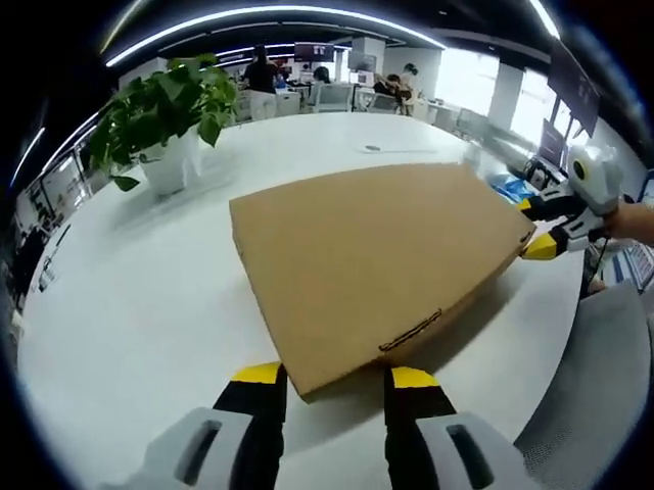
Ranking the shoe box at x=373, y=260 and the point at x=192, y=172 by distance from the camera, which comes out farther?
The point at x=192, y=172 sits farther back.
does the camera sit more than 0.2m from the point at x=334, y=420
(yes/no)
No.
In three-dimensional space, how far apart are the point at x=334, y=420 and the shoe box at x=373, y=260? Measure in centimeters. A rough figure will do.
Best guess: 13cm.
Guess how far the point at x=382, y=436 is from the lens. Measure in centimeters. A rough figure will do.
13cm or so.
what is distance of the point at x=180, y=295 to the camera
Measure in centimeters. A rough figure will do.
The depth is 20cm.
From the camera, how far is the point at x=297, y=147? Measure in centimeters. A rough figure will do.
Looks like 49cm.
